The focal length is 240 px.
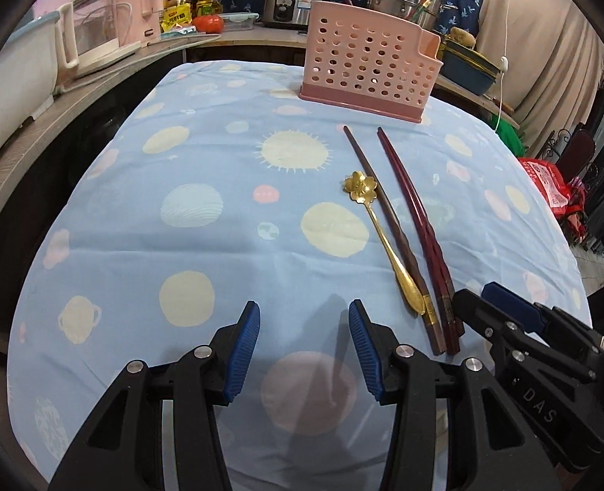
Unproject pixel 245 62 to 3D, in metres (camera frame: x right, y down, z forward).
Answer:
(-0.113, -0.367, 0.370)

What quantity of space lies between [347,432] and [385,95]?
0.357 m

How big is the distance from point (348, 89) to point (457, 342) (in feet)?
1.006

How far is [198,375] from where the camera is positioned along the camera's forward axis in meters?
0.064

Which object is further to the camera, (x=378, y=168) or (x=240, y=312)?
(x=378, y=168)

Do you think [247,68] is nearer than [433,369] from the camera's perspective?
No

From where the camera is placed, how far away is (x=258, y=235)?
0.507 ft

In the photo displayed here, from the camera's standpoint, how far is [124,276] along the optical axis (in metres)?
0.125

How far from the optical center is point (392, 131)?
0.853 feet

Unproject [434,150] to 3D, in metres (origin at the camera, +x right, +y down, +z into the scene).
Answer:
(0.164, -0.118, 0.250)

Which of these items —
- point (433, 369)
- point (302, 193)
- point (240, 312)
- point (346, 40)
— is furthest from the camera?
point (346, 40)

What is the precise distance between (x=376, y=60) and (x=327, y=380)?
331 mm

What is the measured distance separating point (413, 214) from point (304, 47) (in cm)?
55.4

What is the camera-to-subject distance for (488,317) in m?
0.099

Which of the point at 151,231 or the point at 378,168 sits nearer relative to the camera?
the point at 151,231

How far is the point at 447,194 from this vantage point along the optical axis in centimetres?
20.4

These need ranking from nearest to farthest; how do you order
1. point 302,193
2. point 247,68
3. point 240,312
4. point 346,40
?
1. point 240,312
2. point 302,193
3. point 346,40
4. point 247,68

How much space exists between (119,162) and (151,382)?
22.4 cm

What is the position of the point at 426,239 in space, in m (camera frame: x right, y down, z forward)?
(0.096, -0.005, 0.167)

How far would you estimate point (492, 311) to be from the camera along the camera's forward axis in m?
0.098

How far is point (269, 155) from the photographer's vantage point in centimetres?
20.2

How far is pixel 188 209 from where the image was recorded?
0.159 m

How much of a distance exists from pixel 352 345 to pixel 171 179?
18.3 centimetres
